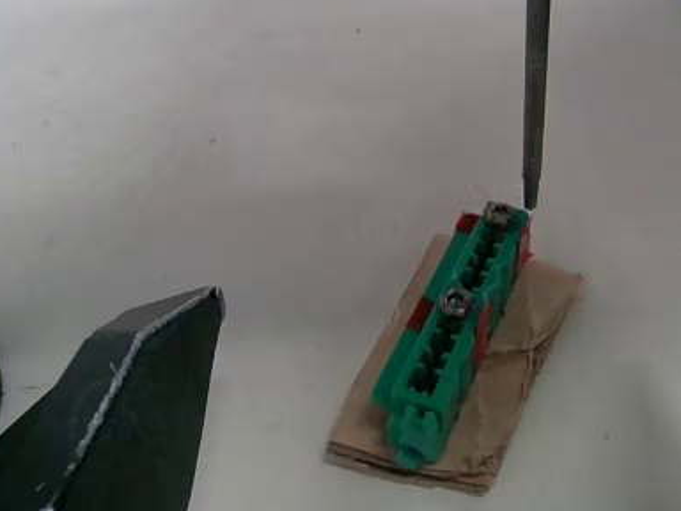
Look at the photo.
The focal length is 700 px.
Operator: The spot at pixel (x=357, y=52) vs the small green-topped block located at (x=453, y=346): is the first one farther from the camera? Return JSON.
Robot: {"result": true}
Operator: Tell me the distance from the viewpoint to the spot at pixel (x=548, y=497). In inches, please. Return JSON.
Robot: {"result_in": 4.0}
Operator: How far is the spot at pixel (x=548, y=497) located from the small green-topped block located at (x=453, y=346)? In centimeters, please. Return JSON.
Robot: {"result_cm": 2.7}
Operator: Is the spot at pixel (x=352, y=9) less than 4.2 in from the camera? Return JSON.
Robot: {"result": false}
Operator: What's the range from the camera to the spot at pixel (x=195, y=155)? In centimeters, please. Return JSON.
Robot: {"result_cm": 17.2}
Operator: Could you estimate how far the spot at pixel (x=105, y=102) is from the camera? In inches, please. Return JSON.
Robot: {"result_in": 7.6}
